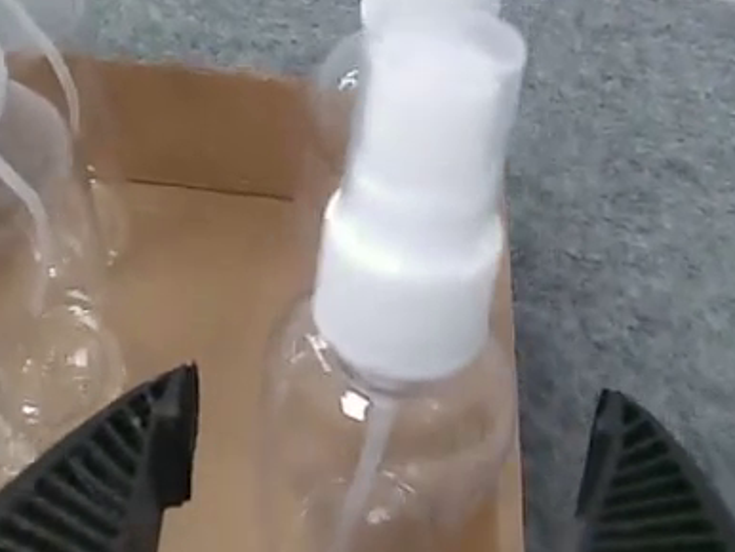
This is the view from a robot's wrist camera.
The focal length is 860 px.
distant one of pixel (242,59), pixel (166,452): pixel (242,59)
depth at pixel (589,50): 32 centimeters
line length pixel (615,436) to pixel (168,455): 6 centimeters
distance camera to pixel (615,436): 11 centimeters
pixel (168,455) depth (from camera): 11 centimeters
